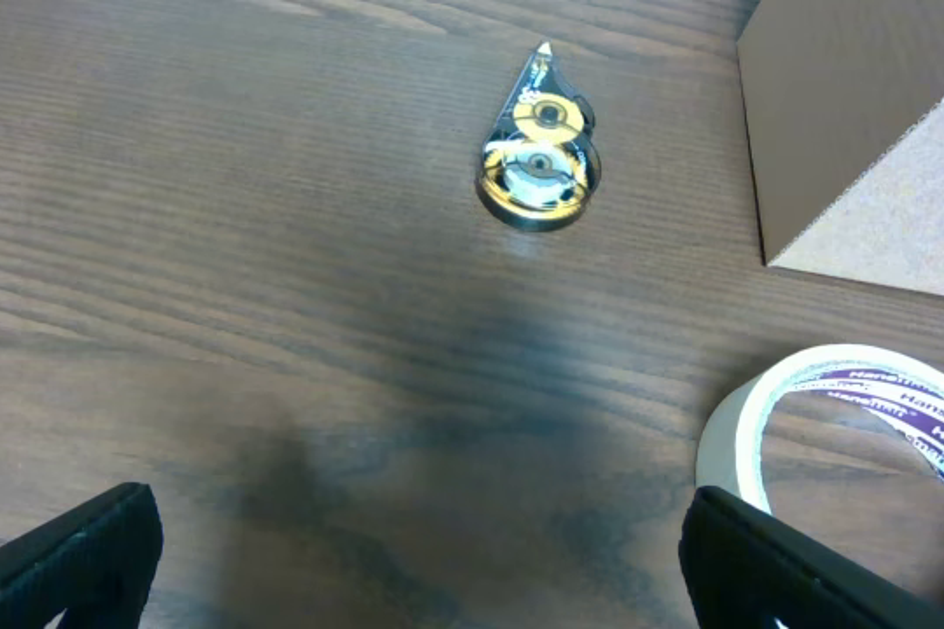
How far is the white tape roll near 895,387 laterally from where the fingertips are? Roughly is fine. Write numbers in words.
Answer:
Fifteen centimetres right
